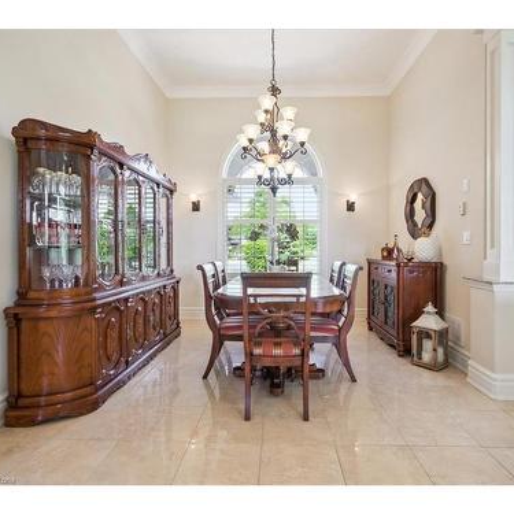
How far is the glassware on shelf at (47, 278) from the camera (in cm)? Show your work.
Edges: (44, 264), (51, 288)
Physical span: about 16.8 cm
Span in pixels = sqrt((51 - 44)^2 + (288 - 264)^2) = 25 px
Focal length: about 380 px
Distance from the camera = focal length * physical span / span in pixels = 380 * 16.8 / 25 = 255.4 cm
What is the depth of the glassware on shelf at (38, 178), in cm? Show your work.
Edges: (42, 167), (37, 193)
Physical span: about 18.0 cm
Span in pixels = sqrt((42 - 37)^2 + (193 - 167)^2) = 26 px
Distance from the camera = focal length * physical span / span in pixels = 380 * 18.0 / 26 = 263.1 cm
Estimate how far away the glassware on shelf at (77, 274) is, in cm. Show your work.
Edges: (78, 264), (77, 286)
Physical span: about 15.5 cm
Span in pixels = sqrt((78 - 77)^2 + (286 - 264)^2) = 22 px
Distance from the camera = focal length * physical span / span in pixels = 380 * 15.5 / 22 = 267.7 cm
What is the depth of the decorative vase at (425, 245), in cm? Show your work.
Edges: (431, 232), (431, 261)
Physical span: about 32.2 cm
Span in pixels = 261 - 232 = 29 px
Distance from the camera = focal length * physical span / span in pixels = 380 * 32.2 / 29 = 421.9 cm
